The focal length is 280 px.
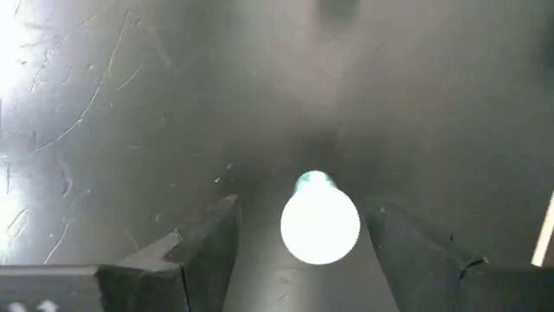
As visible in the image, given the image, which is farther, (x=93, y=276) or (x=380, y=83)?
(x=380, y=83)

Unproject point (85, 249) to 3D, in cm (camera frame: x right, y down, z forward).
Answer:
(-11.7, 5.5, 16.7)

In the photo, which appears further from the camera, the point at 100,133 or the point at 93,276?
the point at 100,133

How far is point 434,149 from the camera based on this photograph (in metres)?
0.15

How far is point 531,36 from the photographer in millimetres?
139

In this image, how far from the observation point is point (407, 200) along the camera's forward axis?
0.15 m

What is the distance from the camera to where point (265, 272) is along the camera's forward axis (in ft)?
0.52

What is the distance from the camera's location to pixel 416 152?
148mm

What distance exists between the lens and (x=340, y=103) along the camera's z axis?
0.488ft

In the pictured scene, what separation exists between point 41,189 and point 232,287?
0.421 ft

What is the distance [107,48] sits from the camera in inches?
6.12

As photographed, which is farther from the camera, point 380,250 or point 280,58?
point 280,58

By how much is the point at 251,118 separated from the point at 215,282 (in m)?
0.10

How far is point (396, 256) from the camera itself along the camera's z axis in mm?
84

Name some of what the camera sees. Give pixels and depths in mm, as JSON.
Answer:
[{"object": "white-capped medicine bottle", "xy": [319, 227], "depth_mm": 88}]

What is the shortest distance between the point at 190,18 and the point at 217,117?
0.06 meters

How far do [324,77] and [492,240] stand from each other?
0.410 feet

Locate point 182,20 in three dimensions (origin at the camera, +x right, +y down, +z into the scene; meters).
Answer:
(-0.053, -0.075, 0.151)
